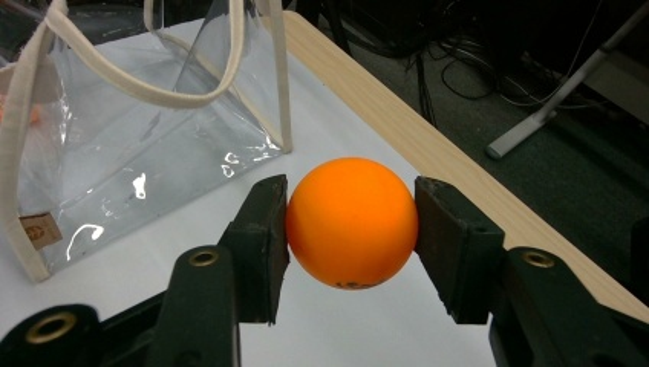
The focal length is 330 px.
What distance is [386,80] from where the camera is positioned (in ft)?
4.880

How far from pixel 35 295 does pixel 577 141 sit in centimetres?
179.7

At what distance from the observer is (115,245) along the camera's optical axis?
0.284 metres

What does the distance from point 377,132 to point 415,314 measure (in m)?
0.232

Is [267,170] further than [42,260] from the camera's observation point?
Yes

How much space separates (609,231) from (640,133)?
2.104 ft

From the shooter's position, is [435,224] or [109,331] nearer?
[109,331]

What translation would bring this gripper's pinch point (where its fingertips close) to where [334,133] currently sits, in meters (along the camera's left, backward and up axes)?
(-0.004, -0.284, 0.065)

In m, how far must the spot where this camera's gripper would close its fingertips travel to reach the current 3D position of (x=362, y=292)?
0.205

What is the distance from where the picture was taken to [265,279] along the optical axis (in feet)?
0.239

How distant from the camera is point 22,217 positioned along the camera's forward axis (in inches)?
9.18

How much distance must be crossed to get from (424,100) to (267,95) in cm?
117.1

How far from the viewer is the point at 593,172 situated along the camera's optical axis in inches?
53.08

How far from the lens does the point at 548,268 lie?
0.208ft

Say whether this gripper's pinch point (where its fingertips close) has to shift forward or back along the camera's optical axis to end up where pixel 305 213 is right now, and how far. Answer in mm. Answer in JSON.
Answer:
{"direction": "back", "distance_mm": 23}

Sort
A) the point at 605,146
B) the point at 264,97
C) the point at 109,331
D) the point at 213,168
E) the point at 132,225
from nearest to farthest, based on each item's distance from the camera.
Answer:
the point at 109,331 < the point at 132,225 < the point at 213,168 < the point at 264,97 < the point at 605,146

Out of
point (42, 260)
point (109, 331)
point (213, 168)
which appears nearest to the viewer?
point (109, 331)

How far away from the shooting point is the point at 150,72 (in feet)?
1.330

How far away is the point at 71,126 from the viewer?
13.53 inches

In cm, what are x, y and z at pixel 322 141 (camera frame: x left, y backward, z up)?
(0.2, -38.6, 4.8)

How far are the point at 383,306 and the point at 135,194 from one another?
250 millimetres

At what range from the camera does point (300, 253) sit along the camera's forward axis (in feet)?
0.300

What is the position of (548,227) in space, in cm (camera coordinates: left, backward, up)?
(-26.6, -39.1, -5.2)

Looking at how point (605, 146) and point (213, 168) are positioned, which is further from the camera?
point (605, 146)

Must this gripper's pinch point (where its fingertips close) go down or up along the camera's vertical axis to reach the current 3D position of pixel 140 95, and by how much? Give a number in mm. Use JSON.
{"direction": "up", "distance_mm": 48}

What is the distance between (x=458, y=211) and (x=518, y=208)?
0.381 m

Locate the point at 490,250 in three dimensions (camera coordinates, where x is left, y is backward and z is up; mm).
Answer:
(-35, -70, -14)
